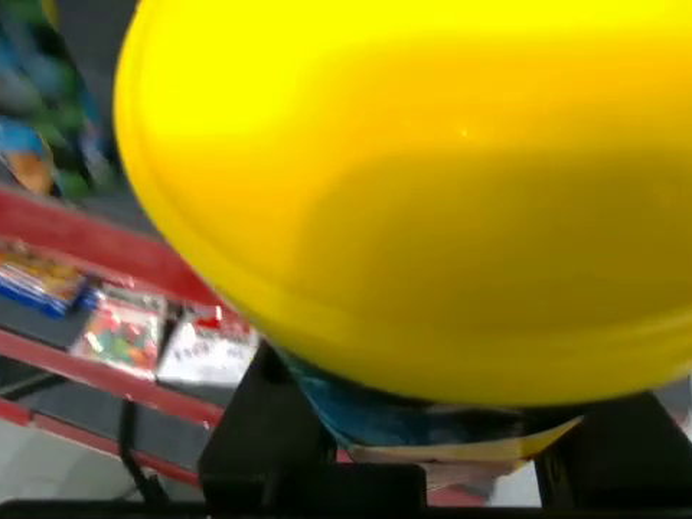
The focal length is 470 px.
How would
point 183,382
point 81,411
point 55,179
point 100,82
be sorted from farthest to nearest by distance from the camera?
1. point 81,411
2. point 183,382
3. point 100,82
4. point 55,179

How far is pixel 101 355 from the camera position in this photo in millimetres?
710

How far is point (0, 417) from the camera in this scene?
111.4cm

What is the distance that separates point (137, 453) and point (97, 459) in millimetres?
147

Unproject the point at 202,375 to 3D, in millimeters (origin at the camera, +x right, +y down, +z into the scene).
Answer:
(-204, 167, 693)

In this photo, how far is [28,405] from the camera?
3.524ft

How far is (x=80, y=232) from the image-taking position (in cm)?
34.4

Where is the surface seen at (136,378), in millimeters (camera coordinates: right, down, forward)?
(-300, 172, 704)

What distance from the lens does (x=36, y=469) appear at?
43.44 inches

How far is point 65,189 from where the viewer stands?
0.327m

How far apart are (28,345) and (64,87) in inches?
23.08

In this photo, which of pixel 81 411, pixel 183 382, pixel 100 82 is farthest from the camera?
pixel 81 411

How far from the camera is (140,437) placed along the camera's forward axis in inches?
40.84

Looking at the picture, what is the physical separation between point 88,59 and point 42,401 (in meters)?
0.902

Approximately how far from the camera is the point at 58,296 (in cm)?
73.5

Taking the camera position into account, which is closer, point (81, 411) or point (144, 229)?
point (144, 229)

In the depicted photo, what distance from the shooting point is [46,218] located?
0.347 metres

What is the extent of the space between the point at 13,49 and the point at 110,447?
997 mm

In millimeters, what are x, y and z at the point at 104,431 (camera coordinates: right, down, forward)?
(-511, 367, 1044)

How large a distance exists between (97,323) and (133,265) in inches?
17.46

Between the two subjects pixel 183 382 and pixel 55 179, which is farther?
pixel 183 382

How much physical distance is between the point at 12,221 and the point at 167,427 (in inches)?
31.72

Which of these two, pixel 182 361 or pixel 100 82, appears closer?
pixel 100 82
